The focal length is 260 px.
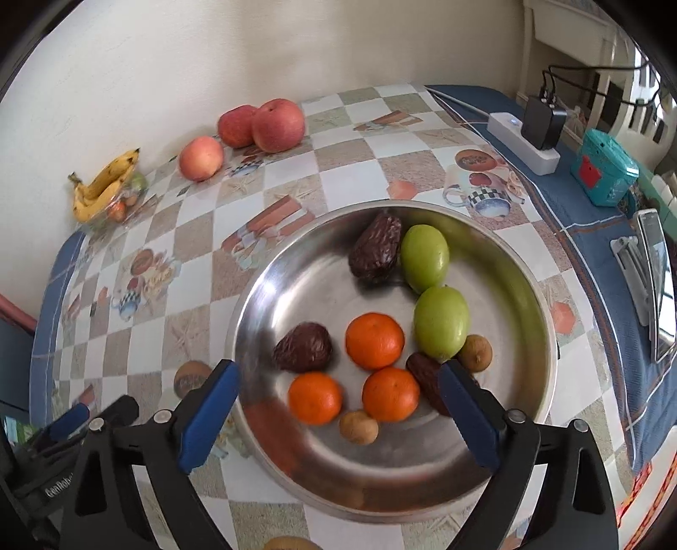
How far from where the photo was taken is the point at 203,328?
0.224m

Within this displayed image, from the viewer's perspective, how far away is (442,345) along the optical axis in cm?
14.8

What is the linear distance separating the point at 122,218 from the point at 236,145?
0.876 feet

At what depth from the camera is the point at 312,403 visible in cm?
15.2

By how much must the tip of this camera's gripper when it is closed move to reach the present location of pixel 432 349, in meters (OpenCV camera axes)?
(0.058, 0.000, 0.023)

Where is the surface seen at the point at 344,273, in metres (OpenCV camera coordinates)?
(0.006, -0.015, 0.219)

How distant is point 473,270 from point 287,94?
0.440 meters

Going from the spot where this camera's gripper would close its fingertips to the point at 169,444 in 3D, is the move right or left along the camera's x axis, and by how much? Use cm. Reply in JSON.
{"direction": "left", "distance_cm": 5.1}

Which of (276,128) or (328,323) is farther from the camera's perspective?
(276,128)

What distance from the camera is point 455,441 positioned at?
146 millimetres

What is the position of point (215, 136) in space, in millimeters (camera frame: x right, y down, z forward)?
(-239, -301, 403)

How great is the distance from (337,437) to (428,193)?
0.234 m

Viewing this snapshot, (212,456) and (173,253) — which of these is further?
(173,253)

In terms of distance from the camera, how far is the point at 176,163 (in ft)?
1.309

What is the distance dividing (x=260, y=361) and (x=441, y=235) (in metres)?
0.166

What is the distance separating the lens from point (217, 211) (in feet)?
0.921

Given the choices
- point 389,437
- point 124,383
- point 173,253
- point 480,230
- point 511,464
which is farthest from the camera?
point 173,253

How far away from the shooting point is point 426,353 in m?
0.159

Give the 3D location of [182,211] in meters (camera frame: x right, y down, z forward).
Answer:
(-0.214, -0.109, 0.301)

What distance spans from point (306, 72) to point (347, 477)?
21.87 inches

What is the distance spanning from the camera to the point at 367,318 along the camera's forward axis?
16.9 cm

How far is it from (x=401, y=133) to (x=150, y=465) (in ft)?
1.236

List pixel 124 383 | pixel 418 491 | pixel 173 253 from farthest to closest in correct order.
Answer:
pixel 173 253
pixel 124 383
pixel 418 491

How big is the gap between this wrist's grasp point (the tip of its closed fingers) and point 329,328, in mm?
73

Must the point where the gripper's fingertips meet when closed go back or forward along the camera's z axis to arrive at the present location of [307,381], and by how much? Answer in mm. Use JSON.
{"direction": "forward", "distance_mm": 29}

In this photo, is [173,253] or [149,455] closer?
[149,455]

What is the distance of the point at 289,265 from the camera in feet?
0.681
